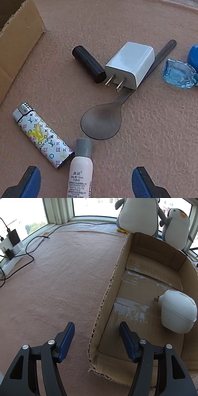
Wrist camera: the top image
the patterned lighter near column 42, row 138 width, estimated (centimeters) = 2
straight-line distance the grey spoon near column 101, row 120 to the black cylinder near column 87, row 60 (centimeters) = 7
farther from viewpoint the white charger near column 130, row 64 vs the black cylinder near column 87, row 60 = black cylinder
